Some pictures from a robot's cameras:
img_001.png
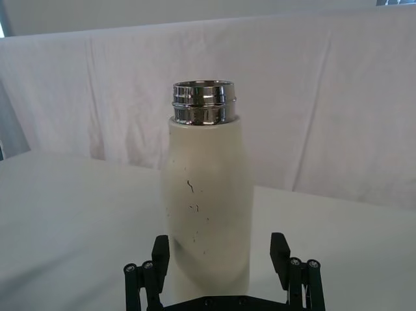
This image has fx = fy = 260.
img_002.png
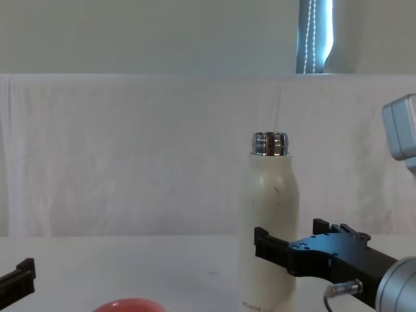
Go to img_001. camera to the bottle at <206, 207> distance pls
152 millimeters
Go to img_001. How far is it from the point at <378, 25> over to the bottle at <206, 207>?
423 millimeters
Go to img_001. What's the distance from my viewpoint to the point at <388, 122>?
428 millimeters
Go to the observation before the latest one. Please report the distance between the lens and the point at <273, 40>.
453 millimeters
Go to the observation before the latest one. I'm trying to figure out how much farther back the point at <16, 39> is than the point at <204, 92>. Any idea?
557 millimeters
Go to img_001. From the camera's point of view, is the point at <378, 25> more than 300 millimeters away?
yes
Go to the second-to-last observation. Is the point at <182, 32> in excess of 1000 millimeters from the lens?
no
